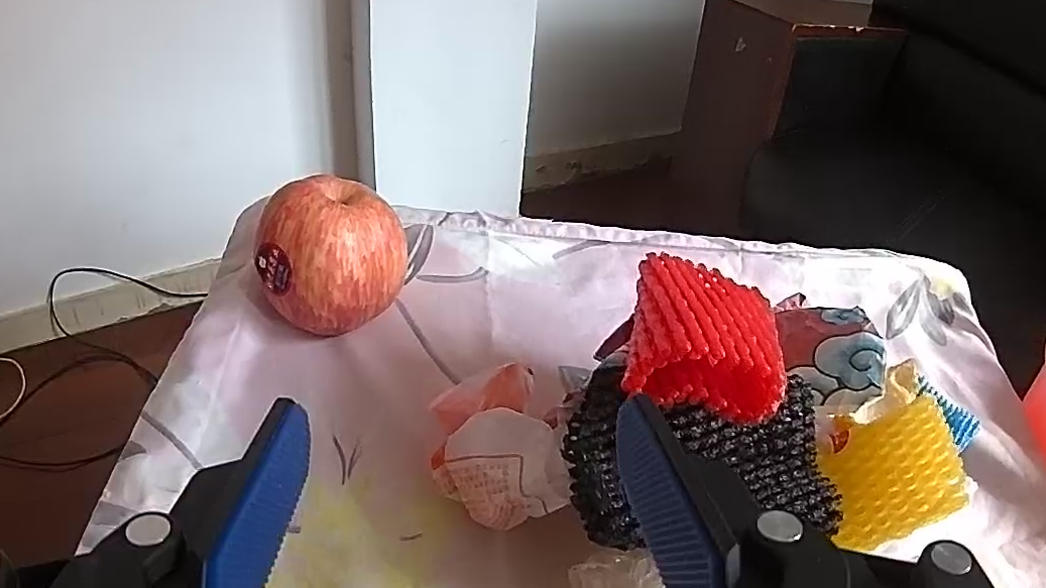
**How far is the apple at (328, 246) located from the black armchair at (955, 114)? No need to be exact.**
approximately 121 centimeters

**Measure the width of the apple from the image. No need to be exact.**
approximately 8 centimeters

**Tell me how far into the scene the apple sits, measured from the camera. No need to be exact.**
approximately 30 centimeters

